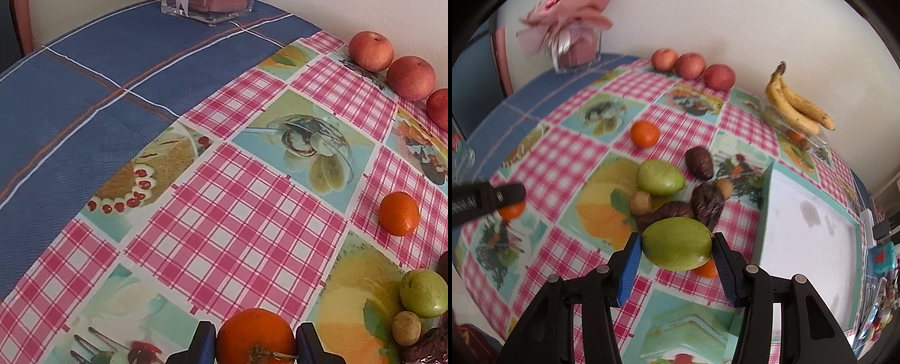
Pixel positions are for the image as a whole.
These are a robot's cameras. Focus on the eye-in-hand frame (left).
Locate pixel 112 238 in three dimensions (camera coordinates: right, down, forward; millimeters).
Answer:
(-75, 34, 178)

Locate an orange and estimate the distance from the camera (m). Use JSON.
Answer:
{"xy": [257, 348], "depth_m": 0.092}

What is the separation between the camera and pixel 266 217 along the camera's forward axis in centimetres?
20.4

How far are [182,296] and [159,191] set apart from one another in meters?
0.077

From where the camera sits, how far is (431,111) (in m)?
0.350

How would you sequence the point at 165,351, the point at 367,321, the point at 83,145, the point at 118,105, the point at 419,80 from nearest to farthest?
the point at 165,351 < the point at 367,321 < the point at 83,145 < the point at 118,105 < the point at 419,80

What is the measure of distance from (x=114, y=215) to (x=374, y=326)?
0.667 ft

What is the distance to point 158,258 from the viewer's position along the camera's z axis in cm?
17.5

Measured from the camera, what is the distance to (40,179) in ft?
0.650

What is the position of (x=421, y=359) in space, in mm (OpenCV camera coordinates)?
(138, 115, 134)

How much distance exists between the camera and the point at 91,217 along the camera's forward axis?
0.605ft

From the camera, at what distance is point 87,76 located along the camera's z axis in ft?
0.918

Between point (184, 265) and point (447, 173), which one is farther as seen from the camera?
point (447, 173)

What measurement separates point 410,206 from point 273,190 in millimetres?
115

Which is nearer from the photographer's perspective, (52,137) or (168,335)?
(168,335)

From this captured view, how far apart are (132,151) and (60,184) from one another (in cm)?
6.3

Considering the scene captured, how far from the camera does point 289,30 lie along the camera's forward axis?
41.7cm

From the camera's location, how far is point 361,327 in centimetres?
16.3
